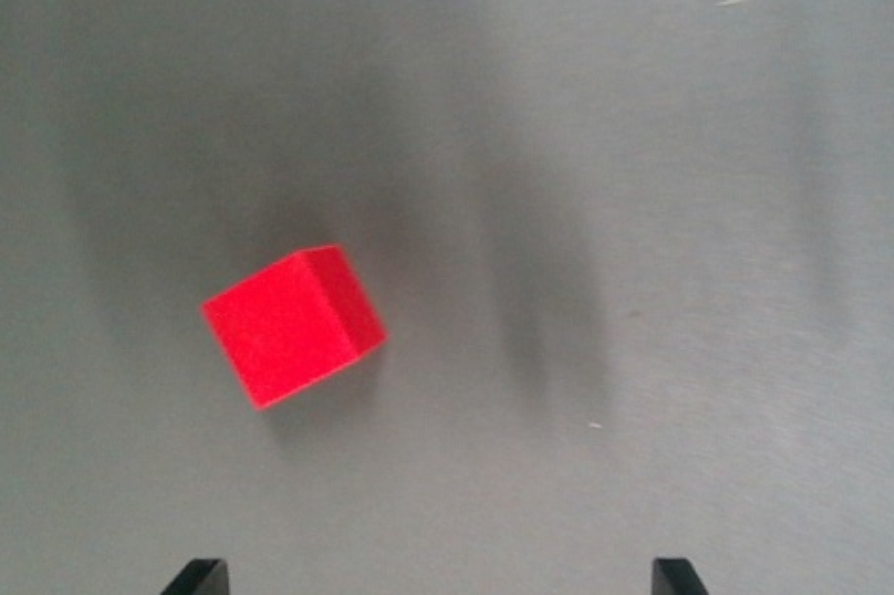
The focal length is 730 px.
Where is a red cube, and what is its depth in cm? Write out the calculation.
Pixel: (293, 327)
Opposite edges: (265, 269), (325, 378)
Apparent span = √((325 - 265)² + (378 - 269)²) = 124 px
Actual span ≈ 3.5 cm
Distance = focal length × actual span / apparent span = 730 × 3.5 / 124 = 20.6 cm
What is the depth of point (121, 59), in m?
0.24
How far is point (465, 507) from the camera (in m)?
0.25
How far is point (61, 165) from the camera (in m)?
0.25
